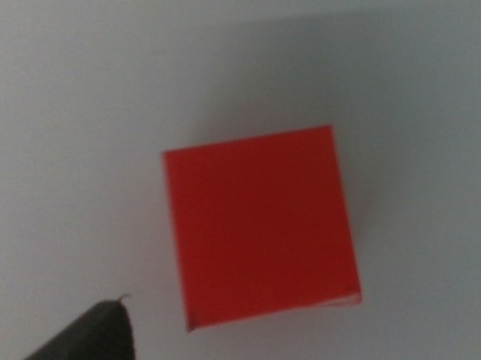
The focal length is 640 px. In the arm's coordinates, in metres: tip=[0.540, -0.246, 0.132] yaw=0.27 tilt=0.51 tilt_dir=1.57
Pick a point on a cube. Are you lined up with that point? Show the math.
Cube: at (262, 228)
Spot straight below the gripper: (298, 306)
Gap right in the picture ~ -0.009 m
Gap up in the picture ~ 0.022 m
Picture right, in the arm's axes = (cos(yaw), sin(yaw)) = (cos(0.27), sin(0.27)) = (0.964, 0.267)
Picture up, in the arm's axes = (-sin(yaw), cos(yaw)) = (-0.267, 0.964)
Move = gap right * picture right + gap up * picture up = -0.009 * (0.964, 0.267) + 0.022 * (-0.267, 0.964) = (-0.015, 0.019) m
Goal = tip + move = (0.540, -0.246) + (-0.015, 0.019) = (0.525, -0.227) m
Length of the move = sqrt((-0.015)**2 + 0.019**2) = 0.024 m
Lined up (within 0.02 m)? 0.024 >= 0.02, so no
